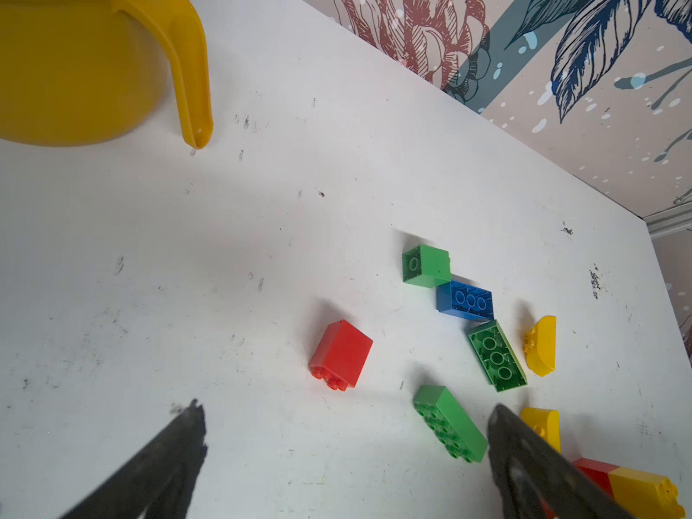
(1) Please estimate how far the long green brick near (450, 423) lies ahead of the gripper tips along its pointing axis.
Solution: 10.0 centimeters
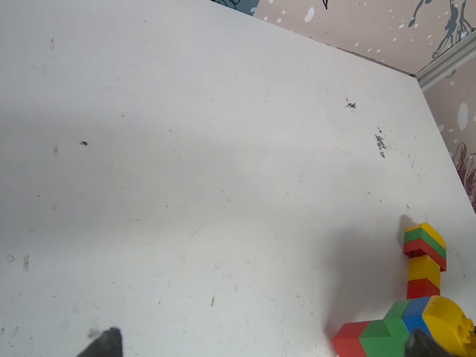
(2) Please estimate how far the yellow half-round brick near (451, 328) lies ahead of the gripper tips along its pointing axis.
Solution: 9.7 centimeters
